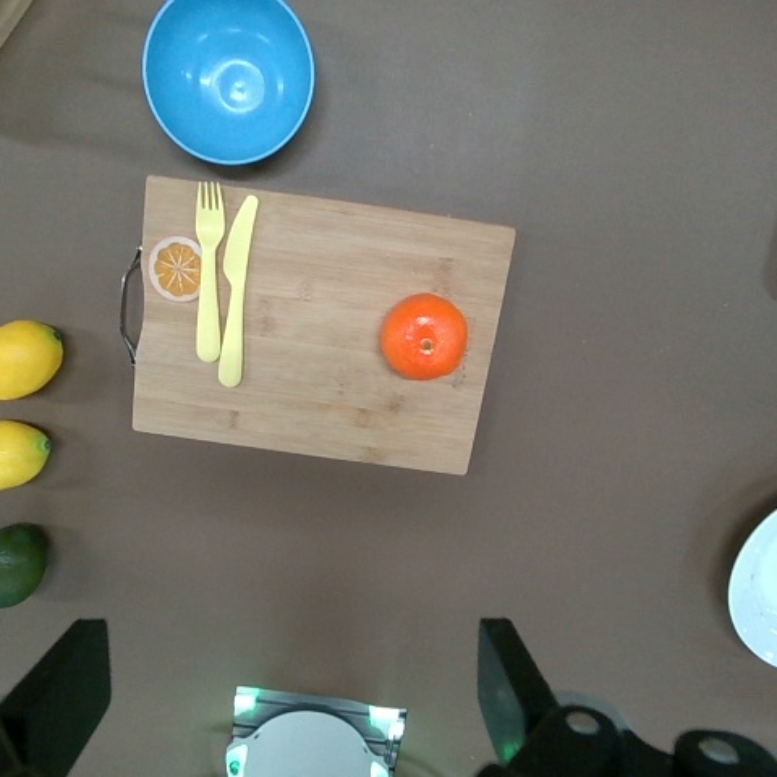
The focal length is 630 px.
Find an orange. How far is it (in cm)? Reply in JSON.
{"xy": [424, 327], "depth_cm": 52.2}
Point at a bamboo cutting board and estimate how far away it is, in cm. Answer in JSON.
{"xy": [332, 266], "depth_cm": 56.4}
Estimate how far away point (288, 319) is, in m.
0.58
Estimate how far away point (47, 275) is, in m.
0.58
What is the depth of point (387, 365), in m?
0.59
